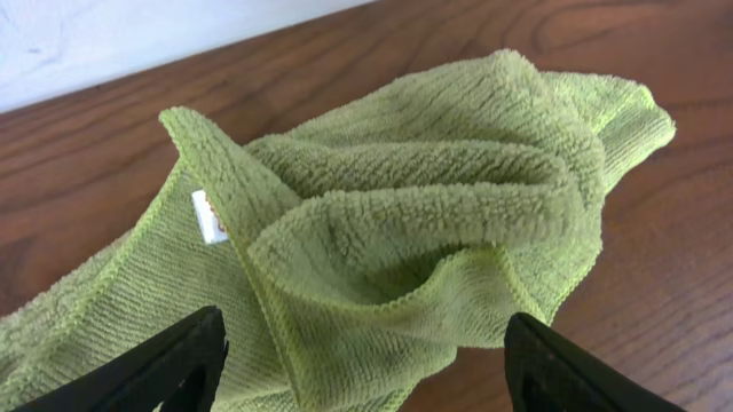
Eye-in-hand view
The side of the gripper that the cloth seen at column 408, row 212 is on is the right.
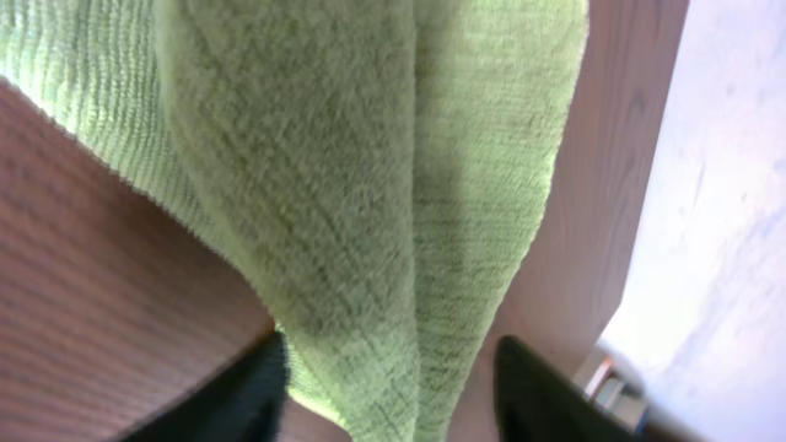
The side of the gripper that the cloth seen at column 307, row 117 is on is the left.
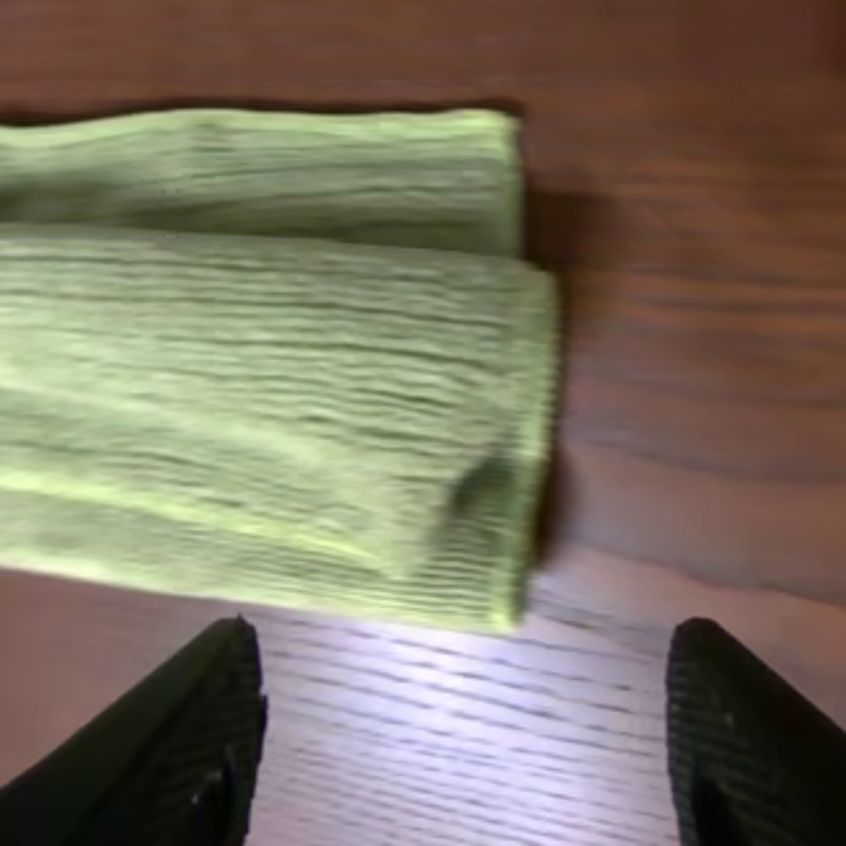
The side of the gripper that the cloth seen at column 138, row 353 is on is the left.
